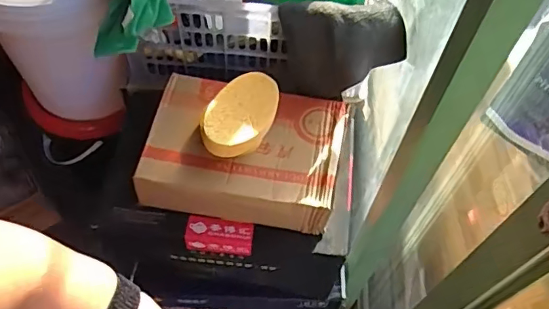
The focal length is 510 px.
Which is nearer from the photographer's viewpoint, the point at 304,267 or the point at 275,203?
the point at 275,203

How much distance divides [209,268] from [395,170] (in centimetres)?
38.1

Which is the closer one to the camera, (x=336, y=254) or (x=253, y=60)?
(x=336, y=254)

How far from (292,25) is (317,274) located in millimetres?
413

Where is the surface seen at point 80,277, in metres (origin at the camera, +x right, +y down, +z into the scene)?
(-0.123, 0.078, 0.327)

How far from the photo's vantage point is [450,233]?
108.6 cm

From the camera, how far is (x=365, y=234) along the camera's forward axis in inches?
32.95

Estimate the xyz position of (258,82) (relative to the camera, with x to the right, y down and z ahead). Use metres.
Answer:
(-0.024, -0.109, 0.776)

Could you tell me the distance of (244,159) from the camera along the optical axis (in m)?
0.78

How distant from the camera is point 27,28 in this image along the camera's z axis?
33.85 inches

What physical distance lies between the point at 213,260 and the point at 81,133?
1.530 ft

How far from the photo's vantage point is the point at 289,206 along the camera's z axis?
0.74 metres

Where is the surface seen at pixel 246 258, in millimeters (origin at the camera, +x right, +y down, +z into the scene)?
(-47, 172, 852)

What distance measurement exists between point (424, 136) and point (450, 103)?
6.0 centimetres

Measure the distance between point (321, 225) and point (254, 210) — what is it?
103 millimetres

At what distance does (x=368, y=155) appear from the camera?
1.01 metres

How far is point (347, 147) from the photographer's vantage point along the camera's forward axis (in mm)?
878

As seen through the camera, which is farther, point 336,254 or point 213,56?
point 213,56

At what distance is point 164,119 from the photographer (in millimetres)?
809

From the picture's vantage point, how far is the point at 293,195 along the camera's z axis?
736mm

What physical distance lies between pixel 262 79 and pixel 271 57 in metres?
0.10
